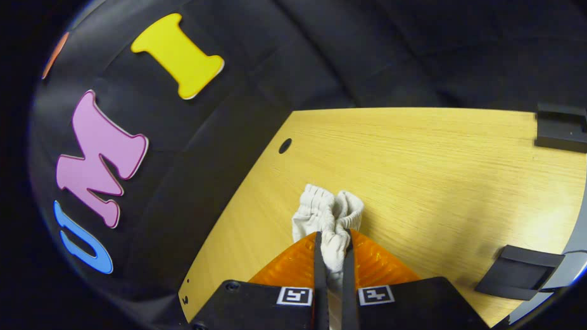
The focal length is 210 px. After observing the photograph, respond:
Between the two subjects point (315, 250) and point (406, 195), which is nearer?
point (315, 250)

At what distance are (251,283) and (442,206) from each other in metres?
0.200

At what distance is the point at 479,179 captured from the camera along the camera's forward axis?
14.6 cm

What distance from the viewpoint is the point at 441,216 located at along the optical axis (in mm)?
163

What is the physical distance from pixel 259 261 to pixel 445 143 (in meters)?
0.386

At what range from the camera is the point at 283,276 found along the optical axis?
0.085 metres

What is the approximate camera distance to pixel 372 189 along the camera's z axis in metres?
0.266

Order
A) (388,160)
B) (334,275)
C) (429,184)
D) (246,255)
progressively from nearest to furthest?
(334,275) < (429,184) < (388,160) < (246,255)

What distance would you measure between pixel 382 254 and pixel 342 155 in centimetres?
28.3

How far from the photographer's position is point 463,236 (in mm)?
130

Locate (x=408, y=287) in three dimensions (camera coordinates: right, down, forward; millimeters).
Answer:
(40, 56, 55)

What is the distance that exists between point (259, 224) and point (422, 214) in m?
0.334

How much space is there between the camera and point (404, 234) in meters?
0.190

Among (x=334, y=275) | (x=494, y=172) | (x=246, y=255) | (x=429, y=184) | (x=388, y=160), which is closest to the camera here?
(x=334, y=275)

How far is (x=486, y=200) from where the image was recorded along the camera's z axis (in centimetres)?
12.7

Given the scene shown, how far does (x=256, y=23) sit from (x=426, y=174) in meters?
0.606

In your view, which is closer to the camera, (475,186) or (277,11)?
(475,186)

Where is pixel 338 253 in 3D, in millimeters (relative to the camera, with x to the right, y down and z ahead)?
(23, 57, 103)

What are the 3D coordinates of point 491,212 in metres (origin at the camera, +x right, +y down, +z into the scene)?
(0.180, 0.059, 0.117)

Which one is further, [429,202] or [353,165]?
[353,165]

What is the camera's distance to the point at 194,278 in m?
0.477

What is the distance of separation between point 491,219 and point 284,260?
0.185m

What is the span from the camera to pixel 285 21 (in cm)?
47.8
